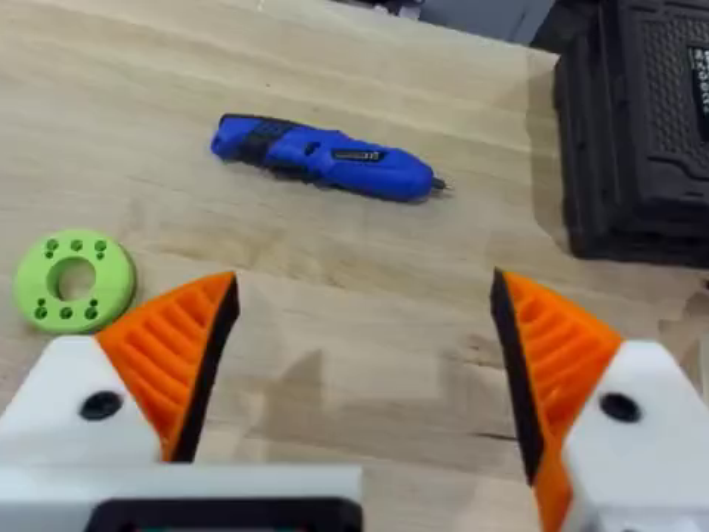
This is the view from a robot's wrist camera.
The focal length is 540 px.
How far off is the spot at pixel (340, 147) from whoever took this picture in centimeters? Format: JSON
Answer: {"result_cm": 49.1}
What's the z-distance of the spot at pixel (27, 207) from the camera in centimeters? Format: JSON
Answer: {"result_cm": 47.7}
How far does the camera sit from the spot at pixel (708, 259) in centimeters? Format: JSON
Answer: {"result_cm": 52.5}
